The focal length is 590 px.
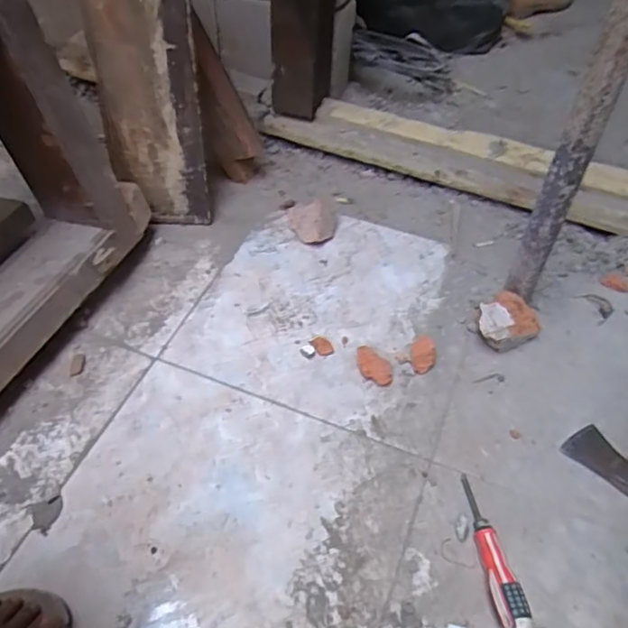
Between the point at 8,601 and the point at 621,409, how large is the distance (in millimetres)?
766

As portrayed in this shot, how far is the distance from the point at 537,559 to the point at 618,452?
18.3 cm

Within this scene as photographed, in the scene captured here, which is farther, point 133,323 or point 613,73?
point 133,323

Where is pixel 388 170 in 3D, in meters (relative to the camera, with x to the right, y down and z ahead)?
(0.139, -0.268, 1.104)

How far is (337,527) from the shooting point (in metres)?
0.68

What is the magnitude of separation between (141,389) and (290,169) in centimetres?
53.9

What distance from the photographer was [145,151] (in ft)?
3.03

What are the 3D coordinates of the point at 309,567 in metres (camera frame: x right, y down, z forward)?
(-0.005, 0.280, 0.649)

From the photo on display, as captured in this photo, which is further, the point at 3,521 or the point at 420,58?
the point at 420,58

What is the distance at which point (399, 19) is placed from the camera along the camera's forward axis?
1.36 meters

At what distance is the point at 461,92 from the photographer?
1303 mm

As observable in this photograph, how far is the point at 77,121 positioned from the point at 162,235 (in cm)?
25.9

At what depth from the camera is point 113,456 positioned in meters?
0.73

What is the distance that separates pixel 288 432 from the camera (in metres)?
0.76

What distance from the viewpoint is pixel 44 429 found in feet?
2.48

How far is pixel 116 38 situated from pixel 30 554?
673mm

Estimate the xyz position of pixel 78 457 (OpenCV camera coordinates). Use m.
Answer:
(-0.290, 0.177, 0.727)

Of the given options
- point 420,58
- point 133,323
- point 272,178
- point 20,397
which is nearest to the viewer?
point 20,397

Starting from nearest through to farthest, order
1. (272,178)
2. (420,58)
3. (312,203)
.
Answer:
(312,203), (272,178), (420,58)

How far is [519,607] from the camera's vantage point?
59.7 cm

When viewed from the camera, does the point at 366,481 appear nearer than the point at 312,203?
Yes

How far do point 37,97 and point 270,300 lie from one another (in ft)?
1.34

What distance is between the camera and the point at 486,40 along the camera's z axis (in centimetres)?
142.0
